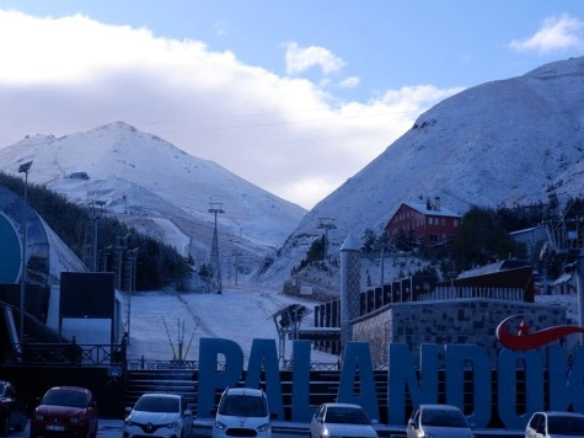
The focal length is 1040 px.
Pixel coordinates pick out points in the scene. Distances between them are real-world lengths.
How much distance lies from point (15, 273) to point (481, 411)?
77.5 ft

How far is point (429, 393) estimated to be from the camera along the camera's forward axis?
3307 cm

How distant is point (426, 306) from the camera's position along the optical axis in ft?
132

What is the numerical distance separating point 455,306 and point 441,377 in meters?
6.42

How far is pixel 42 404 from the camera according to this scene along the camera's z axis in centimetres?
2511

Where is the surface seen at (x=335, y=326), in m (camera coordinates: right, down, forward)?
(2.41, 6.03, 58.27)

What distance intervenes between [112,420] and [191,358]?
16.4m

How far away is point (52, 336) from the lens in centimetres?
4312

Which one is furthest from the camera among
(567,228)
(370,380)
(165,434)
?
(567,228)

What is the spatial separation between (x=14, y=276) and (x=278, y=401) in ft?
62.6

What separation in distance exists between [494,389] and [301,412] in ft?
23.4

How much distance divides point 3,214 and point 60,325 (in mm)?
5720

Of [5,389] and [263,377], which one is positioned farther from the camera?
[263,377]

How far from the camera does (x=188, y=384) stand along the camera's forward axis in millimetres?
34608

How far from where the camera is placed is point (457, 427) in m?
24.3

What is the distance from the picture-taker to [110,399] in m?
33.1

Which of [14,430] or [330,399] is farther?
[330,399]

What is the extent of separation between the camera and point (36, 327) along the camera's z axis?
4053 cm

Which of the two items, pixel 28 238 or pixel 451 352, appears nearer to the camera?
pixel 451 352

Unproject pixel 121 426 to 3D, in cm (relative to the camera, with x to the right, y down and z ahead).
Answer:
(-505, 612, 3056)

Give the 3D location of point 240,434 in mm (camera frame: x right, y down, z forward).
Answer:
(-1173, 4901, 23555)

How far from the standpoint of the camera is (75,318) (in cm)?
4772

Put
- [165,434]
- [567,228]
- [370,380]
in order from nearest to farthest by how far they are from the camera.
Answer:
[165,434] < [370,380] < [567,228]
